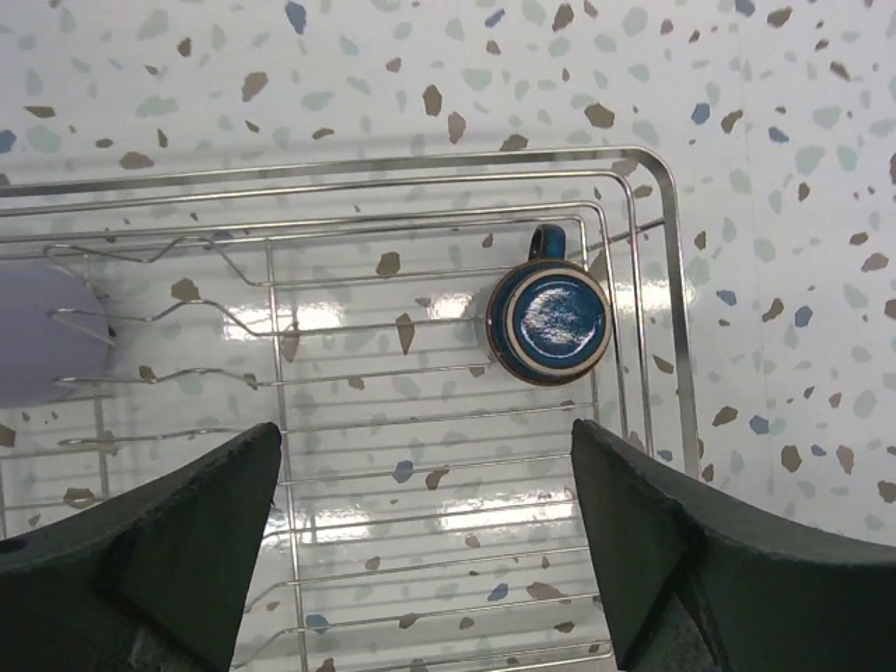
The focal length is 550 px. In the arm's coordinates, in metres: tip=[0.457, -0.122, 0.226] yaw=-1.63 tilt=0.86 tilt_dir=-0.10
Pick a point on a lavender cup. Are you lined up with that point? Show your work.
Lavender cup: pixel (49, 336)
Spot straight below the gripper: (424, 384)
Error right in the image: about -0.192 m
Error up in the image: about 0.028 m
Image right, in the arm's axes = (cos(yaw), sin(yaw)) = (cos(-1.63), sin(-1.63)) = (-0.059, -0.998)
Image up, in the arm's axes = (-sin(yaw), cos(yaw)) = (0.998, -0.059)
Move = error right * image right + error up * image up = -0.192 * (-0.059, -0.998) + 0.028 * (0.998, -0.059) = (0.039, 0.190) m
Goal = tip + move = (0.457, -0.122) + (0.039, 0.190) = (0.496, 0.068) m
Distance to move = sqrt(0.039^2 + 0.190^2) = 0.194 m
Lined up (within 0.02 m)? 0.194 >= 0.02, so no
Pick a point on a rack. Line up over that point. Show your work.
Rack: pixel (672, 280)
Spot straight below the gripper: (424, 384)
Error right in the image: about 0.118 m
Error up in the image: about 0.056 m
Image right, in the arm's axes = (cos(yaw), sin(yaw)) = (cos(-1.63), sin(-1.63)) = (-0.059, -0.998)
Image up, in the arm's axes = (-sin(yaw), cos(yaw)) = (0.998, -0.059)
Move = error right * image right + error up * image up = 0.118 * (-0.059, -0.998) + 0.056 * (0.998, -0.059) = (0.049, -0.121) m
Goal = tip + move = (0.457, -0.122) + (0.049, -0.121) = (0.506, -0.243) m
Distance to move = sqrt(0.049^2 + (-0.121)^2) = 0.131 m
Lined up before moving (within 0.02 m)? 0.131 >= 0.02, so no
